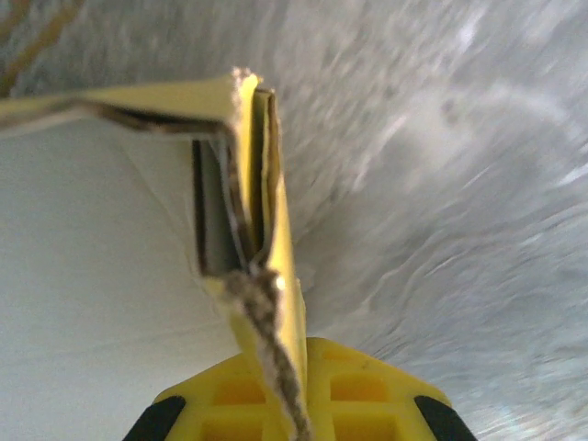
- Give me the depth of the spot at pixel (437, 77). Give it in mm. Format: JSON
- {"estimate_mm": 62}
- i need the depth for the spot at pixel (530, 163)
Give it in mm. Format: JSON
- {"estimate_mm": 75}
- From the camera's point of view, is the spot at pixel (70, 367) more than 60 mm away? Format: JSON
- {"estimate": true}
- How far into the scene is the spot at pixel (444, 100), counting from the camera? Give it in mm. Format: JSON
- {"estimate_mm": 64}
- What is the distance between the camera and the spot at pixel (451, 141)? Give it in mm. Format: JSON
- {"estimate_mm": 69}
